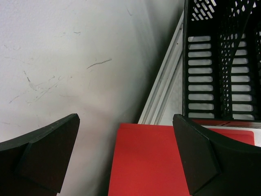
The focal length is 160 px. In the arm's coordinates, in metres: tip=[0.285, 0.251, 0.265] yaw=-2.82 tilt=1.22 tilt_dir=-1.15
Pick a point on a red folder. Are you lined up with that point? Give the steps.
Red folder: pixel (155, 163)
Spot straight below the gripper: (157, 139)
Offset right in the picture ≈ -0.007 m
Offset up in the picture ≈ -0.056 m
Picture right, in the arm's axes = (cos(yaw), sin(yaw)) = (cos(-2.82), sin(-2.82)) = (-0.949, -0.316)
Picture up, in the arm's axes = (-sin(yaw), cos(yaw)) = (0.316, -0.949)
Move = offset right × picture right + offset up × picture up = -0.007 × (-0.949, -0.316) + (-0.056) × (0.316, -0.949) = (-0.011, 0.055) m
New position = tip + move = (0.285, 0.251) + (-0.011, 0.055) = (0.274, 0.306) m
Length of the move = √((-0.011)² + 0.055²) = 0.056 m
Lined up (within 0.02 m)? 0.056 ≥ 0.02, so no
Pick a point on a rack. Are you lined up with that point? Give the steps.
Rack: pixel (220, 61)
Spot straight below the gripper: (157, 139)
Offset right in the picture ≈ 0.164 m
Offset up in the picture ≈ 0.177 m
Picture right, in the arm's axes = (cos(yaw), sin(yaw)) = (cos(-2.82), sin(-2.82)) = (-0.949, -0.316)
Picture up, in the arm's axes = (-sin(yaw), cos(yaw)) = (0.316, -0.949)
Move = offset right × picture right + offset up × picture up = 0.164 × (-0.949, -0.316) + 0.177 × (0.316, -0.949) = (-0.100, -0.220) m
New position = tip + move = (0.285, 0.251) + (-0.100, -0.220) = (0.185, 0.031) m
Length of the move = √((-0.100)² + (-0.220)²) = 0.242 m
Lined up (within 0.02 m)? 0.242 ≥ 0.02, so no
